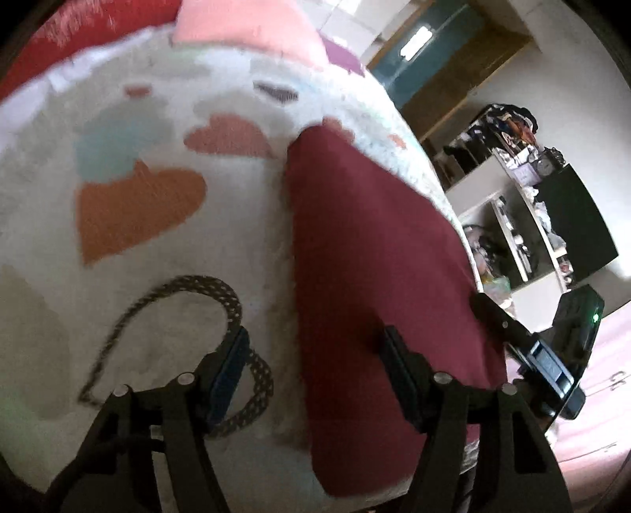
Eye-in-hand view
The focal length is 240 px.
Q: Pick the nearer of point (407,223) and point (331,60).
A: That's point (407,223).
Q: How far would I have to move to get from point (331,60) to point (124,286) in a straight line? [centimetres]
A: They're about 83.0 cm apart.
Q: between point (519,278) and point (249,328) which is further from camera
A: Point (519,278) is further.
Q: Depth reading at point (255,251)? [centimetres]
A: 17.7 cm from the camera.
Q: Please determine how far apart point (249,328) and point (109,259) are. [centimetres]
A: Straight line: 10.8 cm.
